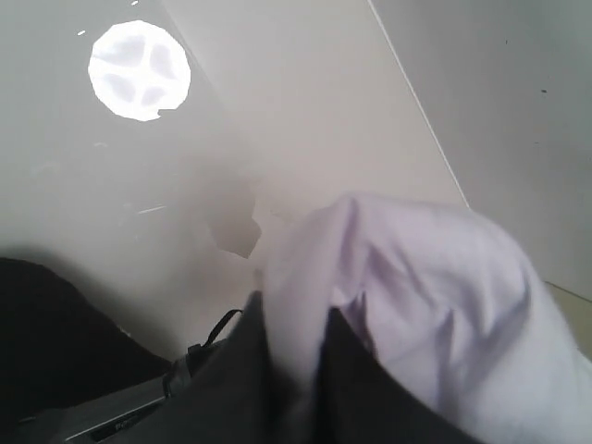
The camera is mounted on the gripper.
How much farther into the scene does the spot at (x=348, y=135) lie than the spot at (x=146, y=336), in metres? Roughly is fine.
0.14
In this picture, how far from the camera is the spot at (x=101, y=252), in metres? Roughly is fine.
0.62
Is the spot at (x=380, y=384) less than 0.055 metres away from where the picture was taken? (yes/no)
No.
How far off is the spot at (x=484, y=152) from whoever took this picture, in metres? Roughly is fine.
0.79
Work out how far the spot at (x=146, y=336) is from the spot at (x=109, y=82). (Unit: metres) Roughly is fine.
0.35
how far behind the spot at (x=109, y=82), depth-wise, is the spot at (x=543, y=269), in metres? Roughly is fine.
0.24
